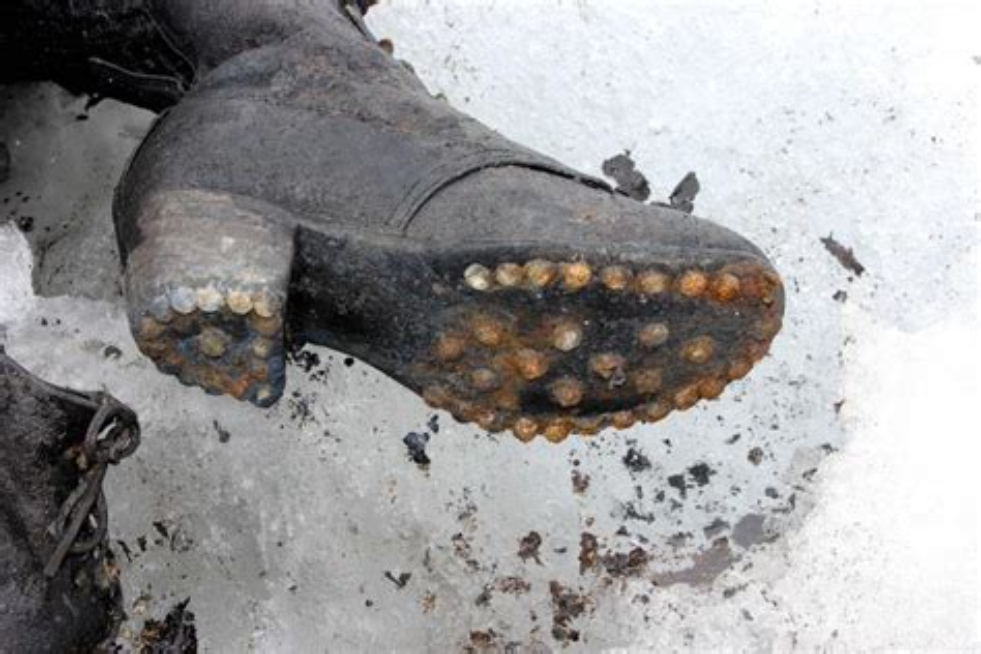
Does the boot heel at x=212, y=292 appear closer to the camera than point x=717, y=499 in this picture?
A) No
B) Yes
B
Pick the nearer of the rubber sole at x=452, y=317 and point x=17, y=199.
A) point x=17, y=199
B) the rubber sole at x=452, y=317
B
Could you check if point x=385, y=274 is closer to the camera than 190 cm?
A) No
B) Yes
B
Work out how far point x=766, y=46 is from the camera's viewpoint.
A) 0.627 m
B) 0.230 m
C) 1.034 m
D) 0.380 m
C
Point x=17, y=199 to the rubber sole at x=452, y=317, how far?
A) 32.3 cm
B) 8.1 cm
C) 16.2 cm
A
